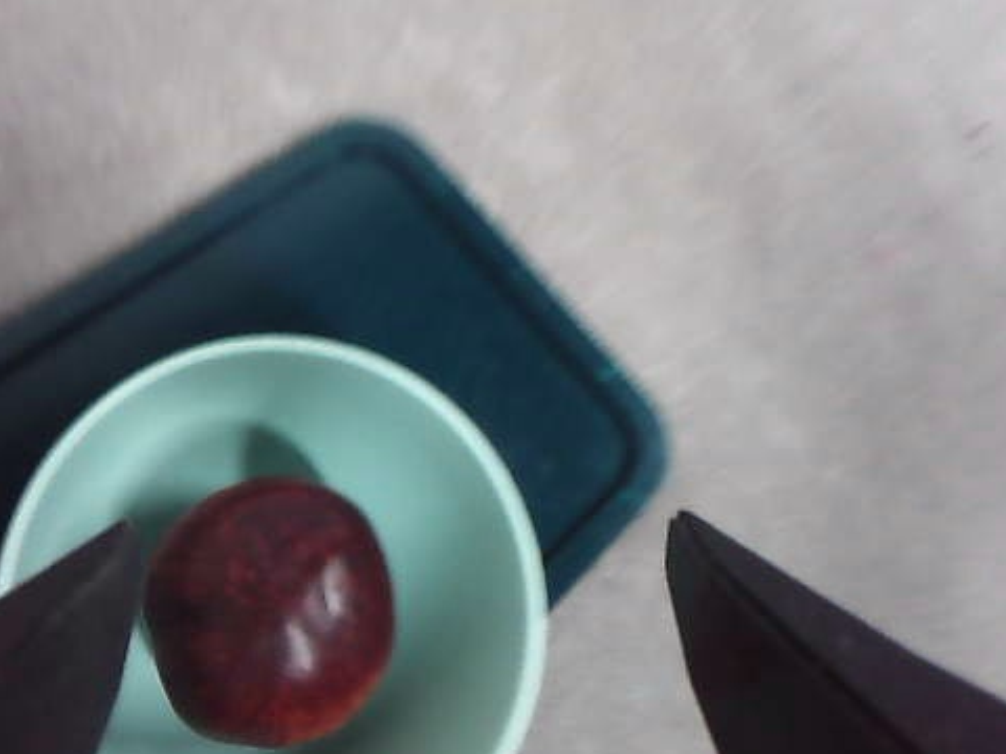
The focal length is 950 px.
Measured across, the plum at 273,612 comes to 5.6 cm.
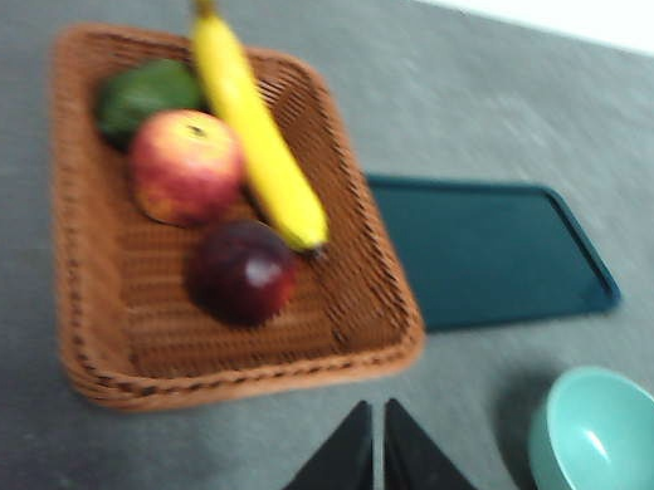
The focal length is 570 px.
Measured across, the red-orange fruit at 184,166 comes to 6.8 cm.
